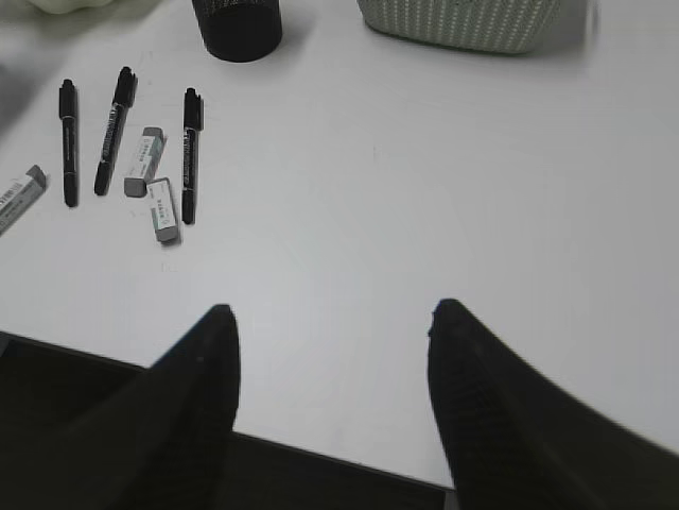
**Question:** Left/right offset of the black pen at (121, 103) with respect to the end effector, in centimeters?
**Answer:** left by 17.6 centimeters

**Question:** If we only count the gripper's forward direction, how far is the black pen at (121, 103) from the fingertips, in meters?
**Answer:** about 0.357 meters

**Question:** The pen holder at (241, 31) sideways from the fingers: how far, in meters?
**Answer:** left by 0.076 meters

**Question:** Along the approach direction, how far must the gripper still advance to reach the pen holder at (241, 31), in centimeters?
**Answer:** about 39.4 centimeters

